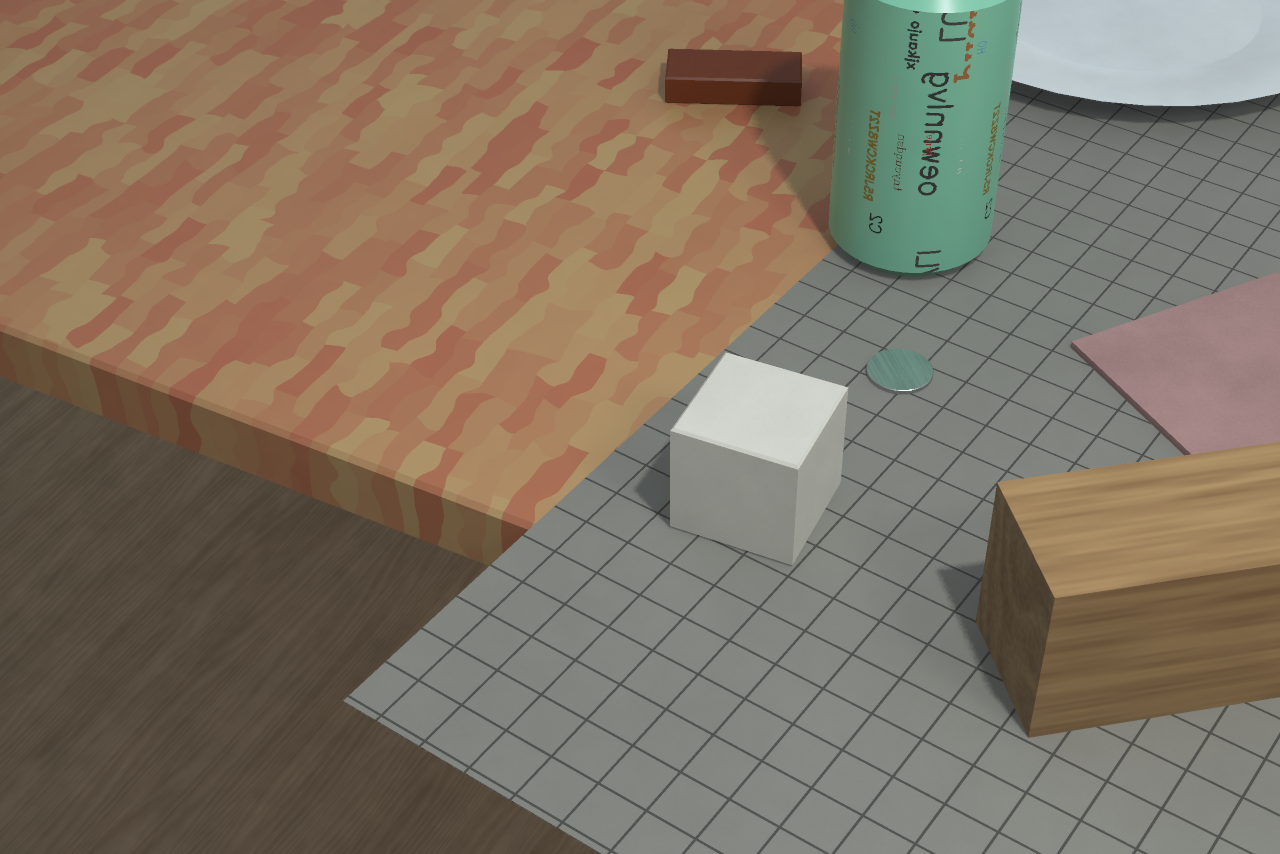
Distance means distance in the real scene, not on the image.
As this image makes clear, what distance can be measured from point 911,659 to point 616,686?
9.4cm

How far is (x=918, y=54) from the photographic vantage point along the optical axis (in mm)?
691

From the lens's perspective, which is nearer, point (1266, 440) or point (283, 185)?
point (1266, 440)

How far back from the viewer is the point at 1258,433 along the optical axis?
685mm

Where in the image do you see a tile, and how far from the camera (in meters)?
(1200,367), 0.713 meters

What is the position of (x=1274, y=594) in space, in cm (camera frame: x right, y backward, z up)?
(18.5, -56.3, -4.9)

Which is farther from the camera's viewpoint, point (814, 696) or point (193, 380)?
point (193, 380)

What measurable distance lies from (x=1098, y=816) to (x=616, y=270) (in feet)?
1.003

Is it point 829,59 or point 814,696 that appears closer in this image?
point 814,696

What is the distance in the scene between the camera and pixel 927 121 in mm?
708

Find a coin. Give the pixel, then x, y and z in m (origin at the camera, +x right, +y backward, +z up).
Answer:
(899, 371), at (0.096, -0.714, 0.021)

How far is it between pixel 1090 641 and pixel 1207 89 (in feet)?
1.213

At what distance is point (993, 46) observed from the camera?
0.695 metres

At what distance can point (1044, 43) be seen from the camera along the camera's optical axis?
0.890 meters

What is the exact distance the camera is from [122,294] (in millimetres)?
758

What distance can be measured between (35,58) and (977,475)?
1.621ft

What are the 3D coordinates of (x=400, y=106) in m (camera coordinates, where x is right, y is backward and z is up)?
(-0.107, -0.862, 0.143)

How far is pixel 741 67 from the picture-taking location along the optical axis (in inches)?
33.81

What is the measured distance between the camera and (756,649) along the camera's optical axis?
0.613 meters
